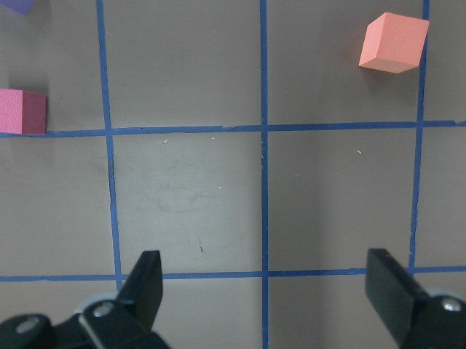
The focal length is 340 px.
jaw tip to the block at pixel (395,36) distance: 16.3 inches.
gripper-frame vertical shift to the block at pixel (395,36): 6.1 inches up.
